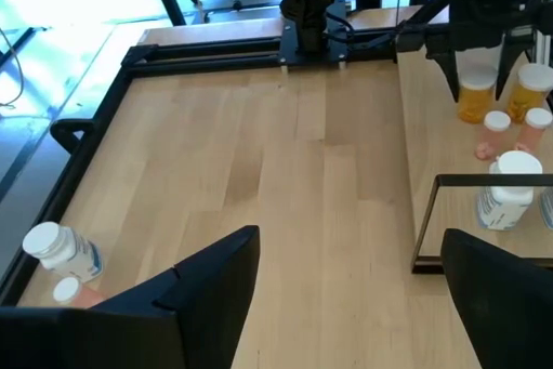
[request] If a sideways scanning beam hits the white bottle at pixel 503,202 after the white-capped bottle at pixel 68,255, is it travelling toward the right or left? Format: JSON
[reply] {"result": "right"}
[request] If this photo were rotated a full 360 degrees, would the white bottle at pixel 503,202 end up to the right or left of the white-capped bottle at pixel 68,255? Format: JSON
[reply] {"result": "right"}
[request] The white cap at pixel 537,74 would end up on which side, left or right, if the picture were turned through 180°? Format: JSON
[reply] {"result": "left"}
